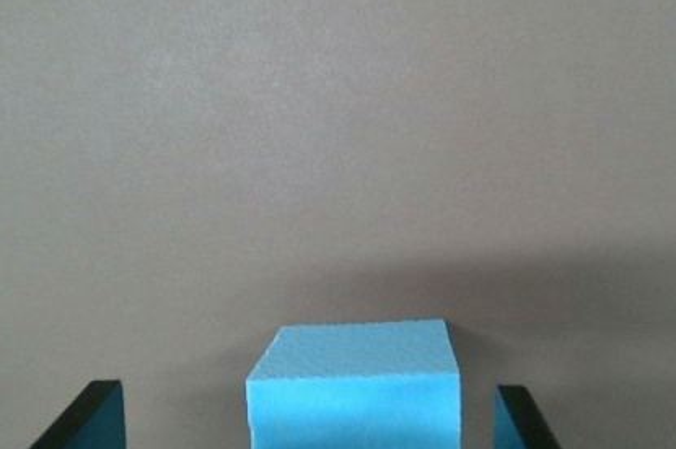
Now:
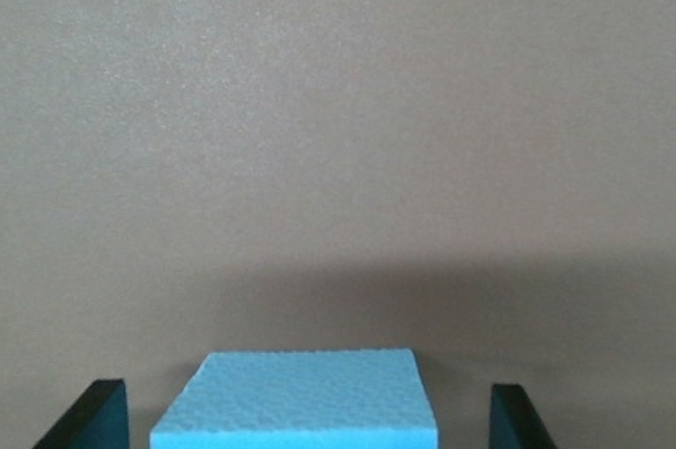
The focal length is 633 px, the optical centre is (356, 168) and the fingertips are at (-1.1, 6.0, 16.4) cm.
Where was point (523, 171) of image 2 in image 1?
[532, 168]
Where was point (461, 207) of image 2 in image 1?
[481, 201]
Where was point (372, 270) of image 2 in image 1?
[409, 258]
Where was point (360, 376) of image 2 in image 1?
[402, 340]
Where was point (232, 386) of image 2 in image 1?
[301, 349]
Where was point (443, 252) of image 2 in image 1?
[468, 241]
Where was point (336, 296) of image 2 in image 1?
[381, 280]
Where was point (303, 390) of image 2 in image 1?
[357, 350]
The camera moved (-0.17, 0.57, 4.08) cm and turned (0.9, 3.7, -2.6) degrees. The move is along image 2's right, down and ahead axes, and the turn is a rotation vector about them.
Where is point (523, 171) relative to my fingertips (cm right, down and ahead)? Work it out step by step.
Match in image 1: (532, 168)
Lens distortion: small
With the camera's turn undone = (532, 168) rotated by (-0.9, -3.7, 2.6) degrees = (488, 185)
Disparity in x = 488 - 523 = -35 px
Pixels from centre = 488 - 356 = 132 px
Depth = (focal length · move right - pixels from centre · move ahead) / disparity = (633 · (-0.17) - 132 · 4.08) / (-35) = (-107.61 - 538.56) / (-35) = -646.17 / (-35) = 18.5 cm
Right of the camera = (x - centre x) · depth / focal length = (523 - 356) · 18.5 / 633 = 4.9 cm
Down from the camera = (y - centre y) · depth / focal length = (171 - 168) · 18.5 / 633 = 0.1 cm
Offset = (right, down, depth) - fingertips = (4.9, 0.1, 18.5) - (-1.1, 6.0, 16.4) = (6.0, -5.9, 2.1) cm
Would closing now pinch that exact spot? no
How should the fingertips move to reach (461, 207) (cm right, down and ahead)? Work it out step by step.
Match in image 1: (481, 201)
Lens distortion: small
With the camera's turn undone = (481, 201) rotated by (-0.9, -3.7, 2.6) degrees = (437, 215)
Disparity in x = 437 - 461 = -24 px
Pixels from centre = 437 - 356 = 81 px
Depth = (focal length · move right - pixels from centre · move ahead) / disparity = (633 · (-0.17) - 81 · 4.08) / (-24) = (-107.61 - 330.48) / (-24) = -438.09 / (-24) = 18.3 cm
Right of the camera = (x - centre x) · depth / focal length = (461 - 356) · 18.3 / 633 = 3.0 cm
Down from the camera = (y - centre y) · depth / focal length = (207 - 168) · 18.3 / 633 = 1.1 cm
Offset = (right, down, depth) - fingertips = (3.0, 1.1, 18.3) - (-1.1, 6.0, 16.4) = (4.1, -4.9, 1.9) cm
Would closing now pinch that exact spot? no
